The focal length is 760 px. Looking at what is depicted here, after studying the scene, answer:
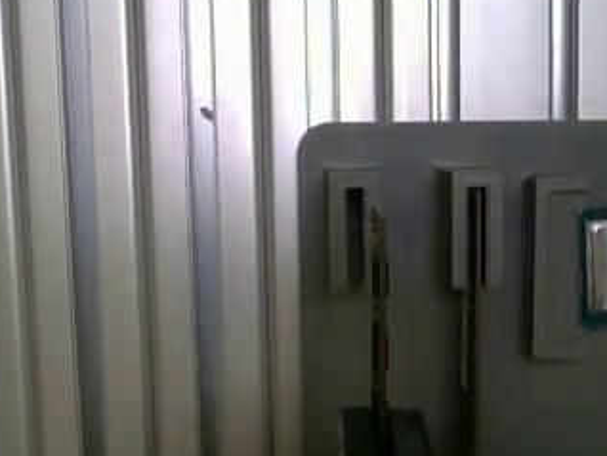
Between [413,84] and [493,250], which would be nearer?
[493,250]

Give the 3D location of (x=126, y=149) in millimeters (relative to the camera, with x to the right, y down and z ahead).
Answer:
(-57, -25, 246)

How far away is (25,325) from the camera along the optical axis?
0.252 metres

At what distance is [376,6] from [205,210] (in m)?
0.086

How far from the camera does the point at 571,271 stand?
0.761ft

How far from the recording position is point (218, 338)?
25.3cm

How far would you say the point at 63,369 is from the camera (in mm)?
253

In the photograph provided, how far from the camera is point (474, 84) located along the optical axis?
244 millimetres

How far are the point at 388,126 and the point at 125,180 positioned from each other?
0.087 metres

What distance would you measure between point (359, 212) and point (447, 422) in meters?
0.077

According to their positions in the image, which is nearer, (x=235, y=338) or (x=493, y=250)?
(x=493, y=250)

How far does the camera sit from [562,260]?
0.232 m

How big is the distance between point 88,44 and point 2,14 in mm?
29

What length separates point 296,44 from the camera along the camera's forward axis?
243 millimetres

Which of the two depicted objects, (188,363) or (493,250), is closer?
(493,250)

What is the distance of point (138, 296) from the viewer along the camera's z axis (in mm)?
251

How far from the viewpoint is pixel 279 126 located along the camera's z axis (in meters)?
0.245

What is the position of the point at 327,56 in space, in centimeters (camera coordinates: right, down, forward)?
(0.8, -5.5, 24.3)

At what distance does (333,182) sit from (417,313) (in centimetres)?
5.4

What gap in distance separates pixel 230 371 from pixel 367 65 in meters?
0.110

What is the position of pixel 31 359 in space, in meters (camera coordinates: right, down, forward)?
(-0.090, 0.044, 0.253)
